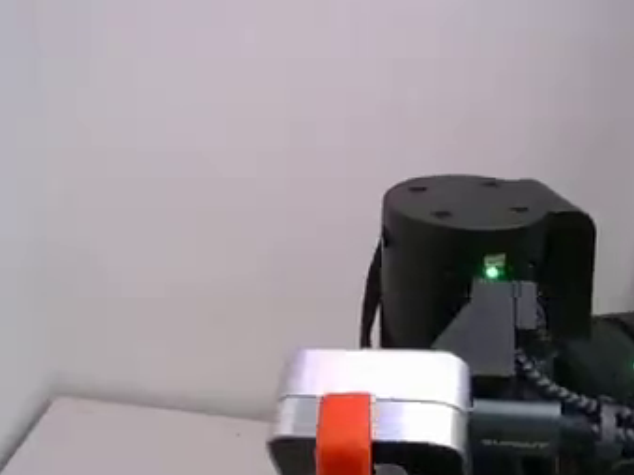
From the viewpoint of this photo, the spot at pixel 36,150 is 933 millimeters away.
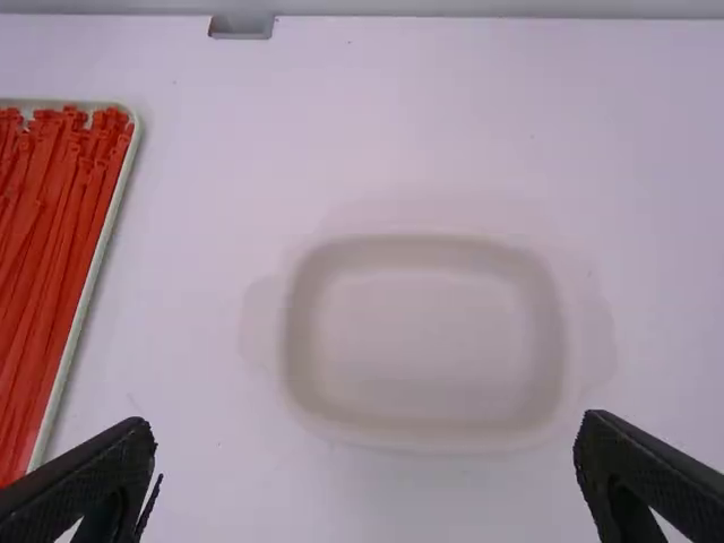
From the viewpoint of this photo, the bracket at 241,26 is 447 millimeters away.
